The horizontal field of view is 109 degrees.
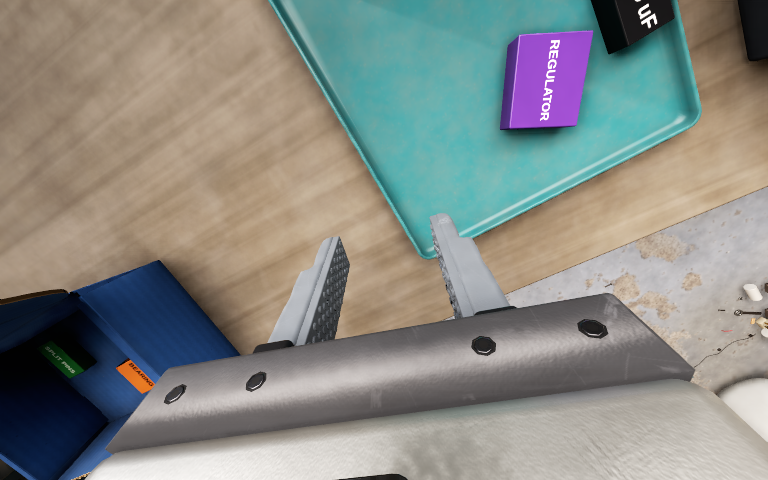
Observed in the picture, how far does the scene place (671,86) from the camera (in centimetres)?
19.4

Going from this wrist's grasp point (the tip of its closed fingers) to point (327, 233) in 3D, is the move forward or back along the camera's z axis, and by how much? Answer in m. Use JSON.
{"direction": "forward", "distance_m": 0.095}

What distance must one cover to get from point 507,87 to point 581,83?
4.4cm

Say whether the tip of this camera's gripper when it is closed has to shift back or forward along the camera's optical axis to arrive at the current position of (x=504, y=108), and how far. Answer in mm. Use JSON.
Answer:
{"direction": "forward", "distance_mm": 45}

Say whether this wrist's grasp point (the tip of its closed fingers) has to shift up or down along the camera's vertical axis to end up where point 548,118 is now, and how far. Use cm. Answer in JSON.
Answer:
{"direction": "up", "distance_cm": 8.3}

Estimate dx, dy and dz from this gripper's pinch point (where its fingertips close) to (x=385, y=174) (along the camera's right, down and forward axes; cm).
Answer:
(-0.1, -5.4, 7.2)

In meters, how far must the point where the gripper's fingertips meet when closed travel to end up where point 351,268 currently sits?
0.113

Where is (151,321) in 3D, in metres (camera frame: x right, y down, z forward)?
(-0.196, 0.069, 0.232)

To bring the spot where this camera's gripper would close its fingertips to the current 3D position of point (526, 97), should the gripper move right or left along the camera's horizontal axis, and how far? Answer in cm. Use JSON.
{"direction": "right", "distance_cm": 9.3}

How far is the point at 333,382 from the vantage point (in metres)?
0.057

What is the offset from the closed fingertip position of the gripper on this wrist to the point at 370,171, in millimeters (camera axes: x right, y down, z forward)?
(-13, -54, 62)

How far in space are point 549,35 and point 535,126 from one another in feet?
0.172

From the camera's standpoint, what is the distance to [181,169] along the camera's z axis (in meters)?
0.235

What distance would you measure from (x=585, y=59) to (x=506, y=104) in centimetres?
5.0

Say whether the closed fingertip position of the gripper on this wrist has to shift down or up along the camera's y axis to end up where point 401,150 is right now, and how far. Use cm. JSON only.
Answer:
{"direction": "up", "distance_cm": 7.1}

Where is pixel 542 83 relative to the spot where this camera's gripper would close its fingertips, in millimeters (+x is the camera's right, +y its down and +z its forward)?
(101, -103, 28)

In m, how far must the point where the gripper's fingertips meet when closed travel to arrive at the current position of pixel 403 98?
0.119

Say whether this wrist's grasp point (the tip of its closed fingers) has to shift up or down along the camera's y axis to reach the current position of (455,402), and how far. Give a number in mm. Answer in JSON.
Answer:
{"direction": "down", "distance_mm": 27}

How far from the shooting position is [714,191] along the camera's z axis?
220mm

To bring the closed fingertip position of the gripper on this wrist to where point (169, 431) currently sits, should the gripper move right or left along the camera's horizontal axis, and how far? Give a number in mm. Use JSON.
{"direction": "left", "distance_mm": 46}
